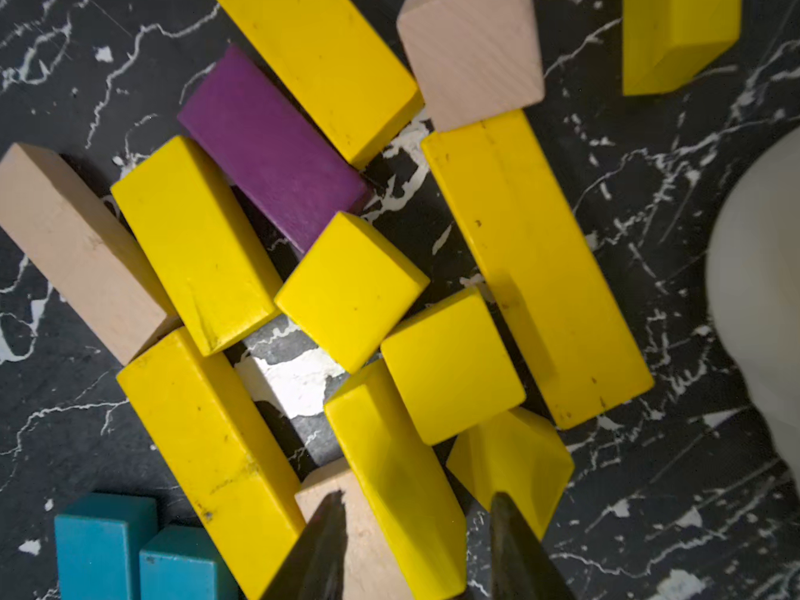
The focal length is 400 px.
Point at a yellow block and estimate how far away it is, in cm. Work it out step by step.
Position in the image: (182, 211)
Edge pixels: (151, 157), (250, 332)
Size in the image = √((250 − 151)² + (332 − 157)²) = 201 px
Real size ≈ 6.0 cm
Depth = focal length × real size / size in the image = 400 × 6.0 / 201 = 11.9 cm
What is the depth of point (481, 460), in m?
0.123
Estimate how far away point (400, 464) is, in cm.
11.1
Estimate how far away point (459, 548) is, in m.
0.121
